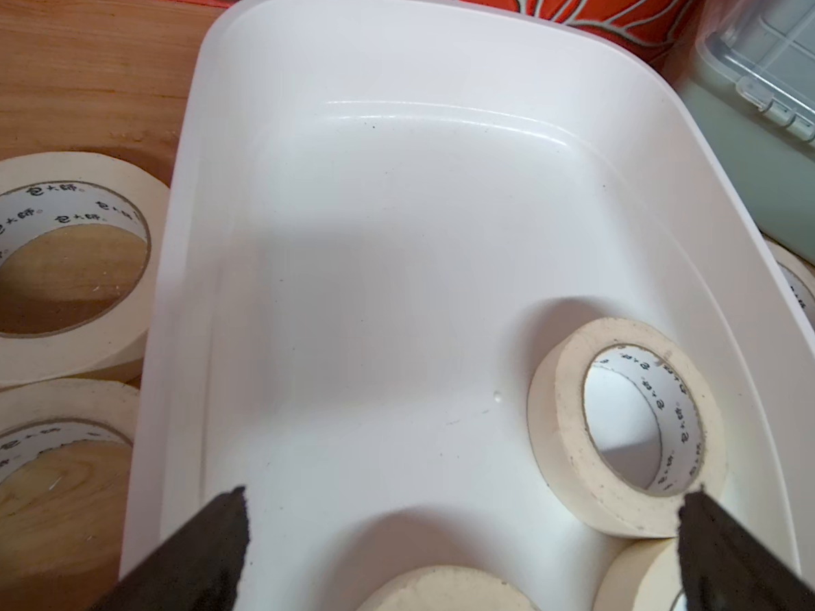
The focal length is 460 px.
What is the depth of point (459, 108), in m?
0.377
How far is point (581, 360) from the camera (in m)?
0.274
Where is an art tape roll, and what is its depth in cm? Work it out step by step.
Pixel: (31, 195)
Edge pixels: (2, 387), (35, 154)
Apparent size = sqrt((35 - 2)^2 + (387 - 154)^2) = 235 px
Physical size ≈ 11.3 cm
Distance = focal length * physical size / apparent size = 460 * 11.3 / 235 = 22.1 cm
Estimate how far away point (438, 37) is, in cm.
32.9
